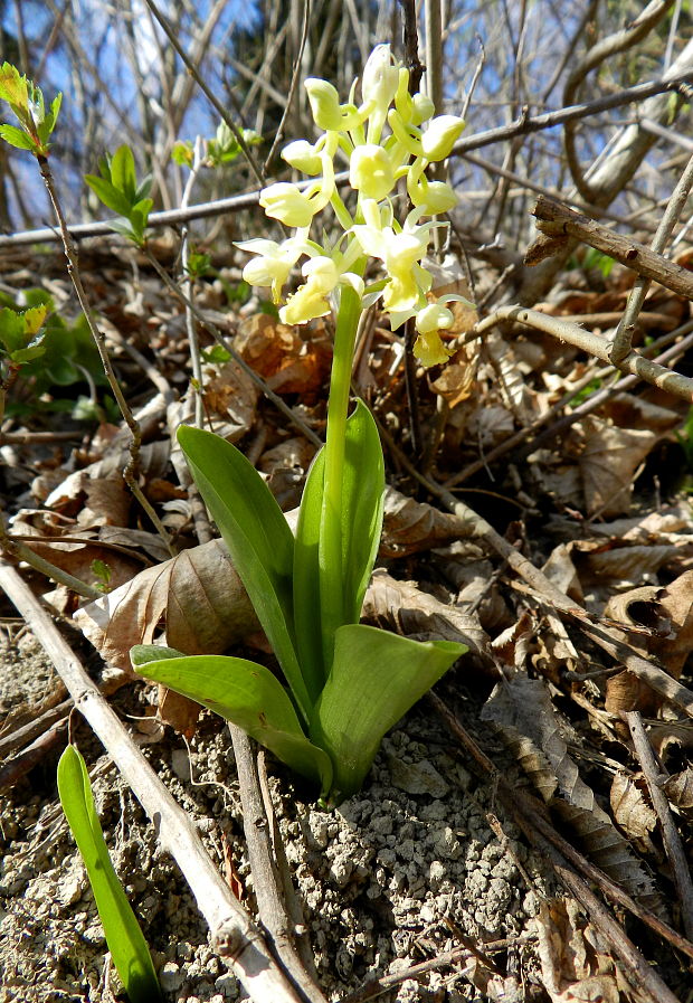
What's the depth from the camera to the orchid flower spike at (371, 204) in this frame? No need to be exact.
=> 180 millimetres
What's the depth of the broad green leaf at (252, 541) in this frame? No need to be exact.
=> 221 millimetres
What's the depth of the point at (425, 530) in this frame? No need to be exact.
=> 290 millimetres
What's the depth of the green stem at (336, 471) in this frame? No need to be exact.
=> 203 millimetres
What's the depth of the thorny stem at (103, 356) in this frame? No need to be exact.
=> 232 millimetres
